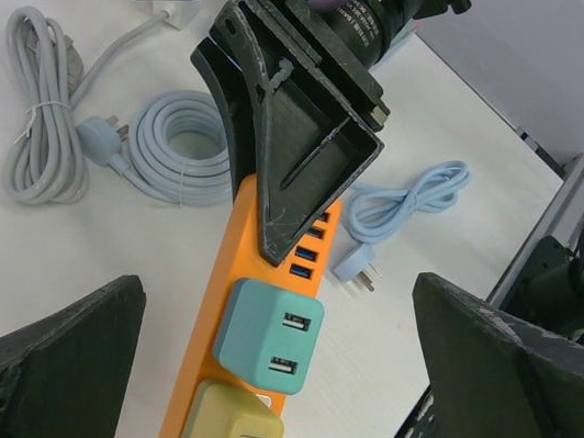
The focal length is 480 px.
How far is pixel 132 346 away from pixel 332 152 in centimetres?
13.9

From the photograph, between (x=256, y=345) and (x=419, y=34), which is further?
(x=419, y=34)

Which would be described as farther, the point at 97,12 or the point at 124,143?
the point at 97,12

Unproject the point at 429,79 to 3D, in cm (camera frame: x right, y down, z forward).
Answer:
(17.8, -18.1, 61.8)

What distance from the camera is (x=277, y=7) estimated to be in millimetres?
218

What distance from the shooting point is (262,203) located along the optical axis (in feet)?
0.740

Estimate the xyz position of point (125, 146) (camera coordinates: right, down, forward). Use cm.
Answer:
(-13.7, -6.0, 38.9)

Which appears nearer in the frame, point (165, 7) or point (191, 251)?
point (191, 251)

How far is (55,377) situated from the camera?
0.089m

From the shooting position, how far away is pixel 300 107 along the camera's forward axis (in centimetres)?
23.1

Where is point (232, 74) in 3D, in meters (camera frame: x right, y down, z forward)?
(-0.033, -0.080, 0.262)

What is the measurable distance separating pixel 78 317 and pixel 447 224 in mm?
457

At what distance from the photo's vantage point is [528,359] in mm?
83

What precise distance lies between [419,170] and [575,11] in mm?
306

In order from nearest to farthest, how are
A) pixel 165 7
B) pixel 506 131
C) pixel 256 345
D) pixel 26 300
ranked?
pixel 256 345 → pixel 26 300 → pixel 165 7 → pixel 506 131

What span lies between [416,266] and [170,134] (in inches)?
10.27

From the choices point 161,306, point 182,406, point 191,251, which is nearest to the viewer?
point 182,406

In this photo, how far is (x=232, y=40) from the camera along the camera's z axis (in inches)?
8.66

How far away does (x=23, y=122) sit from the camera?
370mm

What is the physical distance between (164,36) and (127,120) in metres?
0.115

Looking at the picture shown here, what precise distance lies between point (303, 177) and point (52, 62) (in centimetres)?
25.6

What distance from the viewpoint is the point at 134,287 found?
0.449ft

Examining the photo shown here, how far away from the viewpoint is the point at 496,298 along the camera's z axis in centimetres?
48.3
